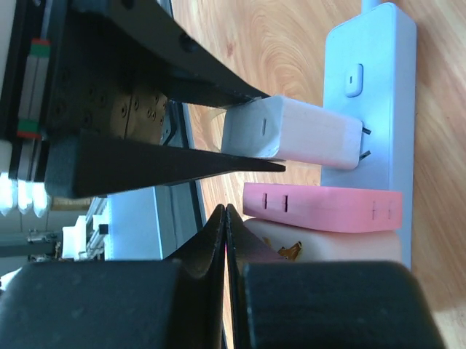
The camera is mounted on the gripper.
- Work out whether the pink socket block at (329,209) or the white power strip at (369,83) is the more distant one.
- the white power strip
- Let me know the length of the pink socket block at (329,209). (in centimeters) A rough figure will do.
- 7 centimeters
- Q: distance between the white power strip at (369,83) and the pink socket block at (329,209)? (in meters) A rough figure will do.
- 0.08 meters
